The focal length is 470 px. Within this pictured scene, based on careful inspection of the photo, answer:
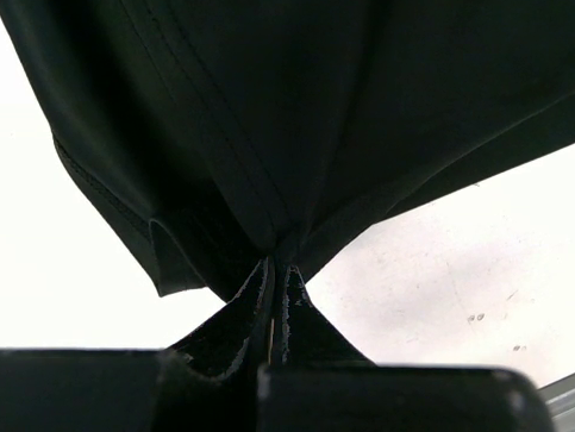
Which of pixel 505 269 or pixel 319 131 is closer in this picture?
pixel 319 131

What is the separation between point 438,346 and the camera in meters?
0.264

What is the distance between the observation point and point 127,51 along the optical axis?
0.171 m

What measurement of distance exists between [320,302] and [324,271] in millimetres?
19

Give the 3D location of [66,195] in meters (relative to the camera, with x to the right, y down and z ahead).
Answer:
(-0.093, -0.009, 0.198)

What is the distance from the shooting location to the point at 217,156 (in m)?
0.189

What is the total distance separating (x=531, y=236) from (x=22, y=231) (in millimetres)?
242

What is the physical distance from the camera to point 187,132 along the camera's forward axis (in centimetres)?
18.5

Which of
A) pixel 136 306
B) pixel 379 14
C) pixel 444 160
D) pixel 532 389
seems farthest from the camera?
pixel 136 306

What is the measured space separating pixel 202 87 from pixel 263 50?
0.027 m

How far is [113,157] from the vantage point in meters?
0.179

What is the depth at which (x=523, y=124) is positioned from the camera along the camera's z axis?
198mm

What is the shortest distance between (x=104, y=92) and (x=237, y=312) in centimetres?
11.3

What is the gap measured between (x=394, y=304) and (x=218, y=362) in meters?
0.187

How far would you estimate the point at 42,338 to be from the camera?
23.0cm

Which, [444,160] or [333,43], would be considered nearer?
[333,43]

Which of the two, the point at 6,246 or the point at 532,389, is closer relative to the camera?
the point at 532,389

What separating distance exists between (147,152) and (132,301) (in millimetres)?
81

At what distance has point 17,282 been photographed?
21.4 centimetres

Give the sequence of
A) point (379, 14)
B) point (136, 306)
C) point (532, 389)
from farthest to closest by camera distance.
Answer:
point (136, 306) → point (379, 14) → point (532, 389)

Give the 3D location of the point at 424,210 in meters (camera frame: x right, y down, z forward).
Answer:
(0.065, -0.003, 0.220)

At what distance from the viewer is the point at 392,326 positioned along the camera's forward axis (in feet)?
0.829

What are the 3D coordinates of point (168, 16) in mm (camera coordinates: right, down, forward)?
(-42, -71, 165)
